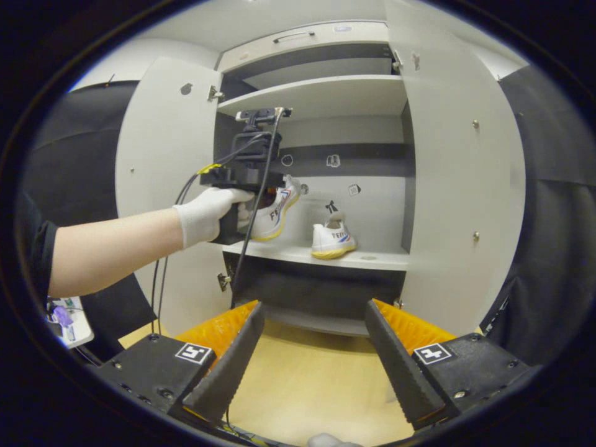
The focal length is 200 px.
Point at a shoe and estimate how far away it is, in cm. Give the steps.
Position in the image: (334, 241)
Endpoints: (312, 245), (347, 230)
Size in pixels = √((347 - 312)² + (245 - 230)²) = 38 px
Real size ≈ 8.4 cm
Distance = focal length × real size / size in pixels = 200 × 8.4 / 38 = 44.2 cm
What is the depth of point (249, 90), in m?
0.51
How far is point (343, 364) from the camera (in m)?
0.41
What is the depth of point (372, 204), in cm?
60.7
